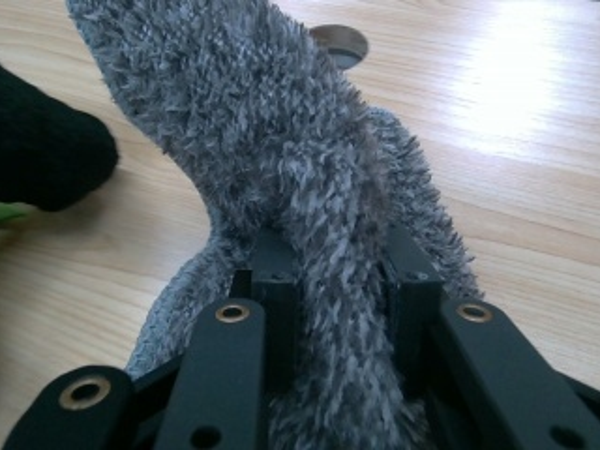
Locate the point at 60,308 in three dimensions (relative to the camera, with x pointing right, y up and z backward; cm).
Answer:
(-10.2, -3.6, -17.1)

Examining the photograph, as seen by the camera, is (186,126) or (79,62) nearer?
(186,126)

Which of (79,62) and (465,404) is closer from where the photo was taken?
(465,404)

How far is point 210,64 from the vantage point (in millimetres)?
88

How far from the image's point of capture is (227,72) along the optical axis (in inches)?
3.44

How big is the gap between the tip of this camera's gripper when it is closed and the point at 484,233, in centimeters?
9.2

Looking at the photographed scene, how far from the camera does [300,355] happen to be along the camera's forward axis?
7.8cm

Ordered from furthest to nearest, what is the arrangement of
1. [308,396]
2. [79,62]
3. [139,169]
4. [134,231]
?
[79,62] > [139,169] > [134,231] > [308,396]

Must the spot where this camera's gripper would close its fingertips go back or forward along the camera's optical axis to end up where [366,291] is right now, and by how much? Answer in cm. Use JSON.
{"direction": "back", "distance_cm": 3.5}

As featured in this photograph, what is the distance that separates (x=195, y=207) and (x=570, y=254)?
0.16 m

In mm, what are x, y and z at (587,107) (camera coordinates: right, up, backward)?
(145, 59, -205)

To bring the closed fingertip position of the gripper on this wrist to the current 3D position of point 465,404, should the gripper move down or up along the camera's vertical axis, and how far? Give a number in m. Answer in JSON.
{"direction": "down", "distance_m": 0.019}

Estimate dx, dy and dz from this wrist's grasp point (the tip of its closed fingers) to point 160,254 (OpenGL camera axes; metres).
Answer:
(-0.070, -0.007, -0.069)

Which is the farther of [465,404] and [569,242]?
[569,242]

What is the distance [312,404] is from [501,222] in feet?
0.44

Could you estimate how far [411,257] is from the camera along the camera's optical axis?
79 mm

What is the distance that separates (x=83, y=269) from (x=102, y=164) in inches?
1.91

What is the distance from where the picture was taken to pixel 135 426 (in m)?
0.06

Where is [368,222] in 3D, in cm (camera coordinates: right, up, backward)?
(1.4, 0.1, -8.2)

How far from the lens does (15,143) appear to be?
0.15 meters

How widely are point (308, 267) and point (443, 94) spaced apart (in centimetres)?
17.7

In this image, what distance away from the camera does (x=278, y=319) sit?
0.07 meters

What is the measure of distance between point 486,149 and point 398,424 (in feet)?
0.53

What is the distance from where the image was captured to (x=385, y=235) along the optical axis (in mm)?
85

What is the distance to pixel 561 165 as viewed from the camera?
187mm

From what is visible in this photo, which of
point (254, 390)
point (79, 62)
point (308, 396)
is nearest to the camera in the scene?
point (254, 390)

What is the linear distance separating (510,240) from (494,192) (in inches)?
0.99
